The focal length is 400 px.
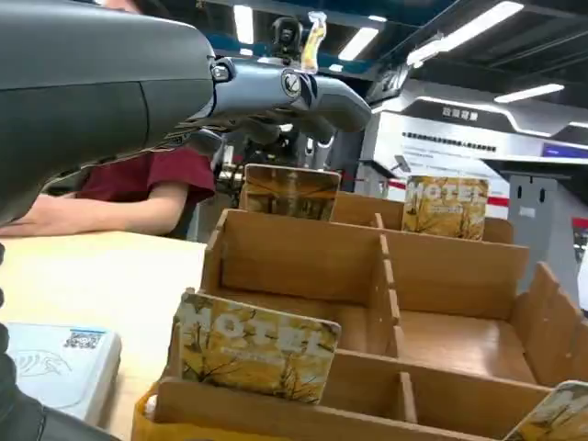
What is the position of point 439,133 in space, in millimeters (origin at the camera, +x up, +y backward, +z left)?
(1266, -5861, -2111)

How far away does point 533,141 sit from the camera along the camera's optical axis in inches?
225.86

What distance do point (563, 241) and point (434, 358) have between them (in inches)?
51.27

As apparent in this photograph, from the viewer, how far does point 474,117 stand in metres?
5.802

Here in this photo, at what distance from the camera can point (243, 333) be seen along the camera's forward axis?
130 millimetres

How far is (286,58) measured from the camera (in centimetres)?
201.8

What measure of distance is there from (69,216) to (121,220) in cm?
8.9

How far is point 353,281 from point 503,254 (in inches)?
3.67

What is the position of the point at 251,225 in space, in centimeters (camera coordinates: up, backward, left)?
(-0.3, -23.7, 2.6)

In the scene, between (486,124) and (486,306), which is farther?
(486,124)

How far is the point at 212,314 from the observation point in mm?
128

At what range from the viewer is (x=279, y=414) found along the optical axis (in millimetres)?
141

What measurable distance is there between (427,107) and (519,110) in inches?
48.67

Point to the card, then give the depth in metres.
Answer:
(256,346), 0.132 metres

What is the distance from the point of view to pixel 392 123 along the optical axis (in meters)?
5.925

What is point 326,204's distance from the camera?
0.234m

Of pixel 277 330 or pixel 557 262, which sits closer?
pixel 277 330

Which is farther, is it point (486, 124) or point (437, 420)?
point (486, 124)
